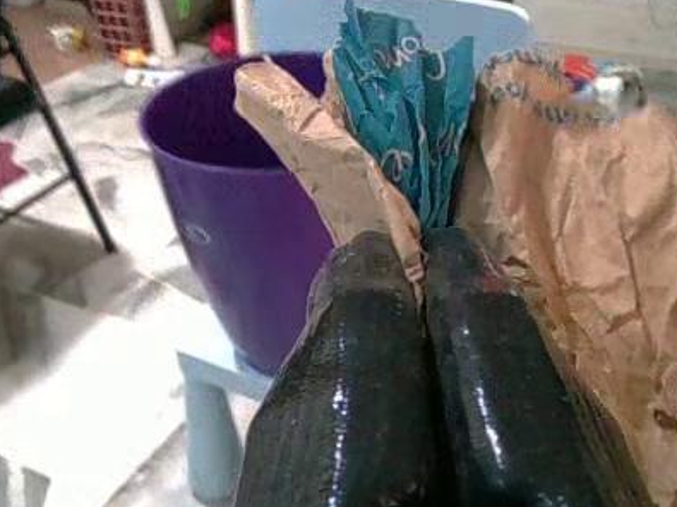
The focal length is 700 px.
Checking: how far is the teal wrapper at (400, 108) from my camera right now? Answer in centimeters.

11.2 cm.

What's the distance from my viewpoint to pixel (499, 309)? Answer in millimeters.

69 mm.

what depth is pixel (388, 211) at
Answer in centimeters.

9.6 cm.

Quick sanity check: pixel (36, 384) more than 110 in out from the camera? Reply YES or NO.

NO.

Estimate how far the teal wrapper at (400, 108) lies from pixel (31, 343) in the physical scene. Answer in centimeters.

131.1 cm.

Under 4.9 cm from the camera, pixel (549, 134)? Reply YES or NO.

NO.

